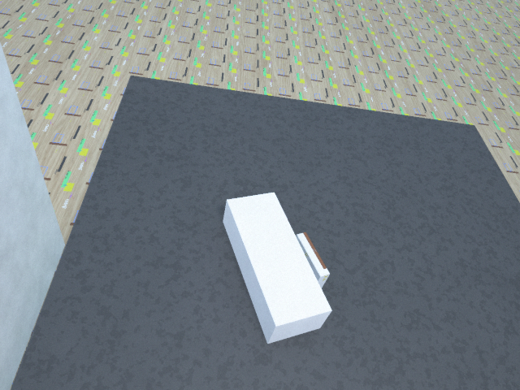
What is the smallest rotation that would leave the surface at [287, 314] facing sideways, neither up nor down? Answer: 90°
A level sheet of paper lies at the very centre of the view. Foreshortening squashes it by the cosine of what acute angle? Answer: 43°
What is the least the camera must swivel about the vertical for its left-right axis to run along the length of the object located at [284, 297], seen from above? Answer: 70°
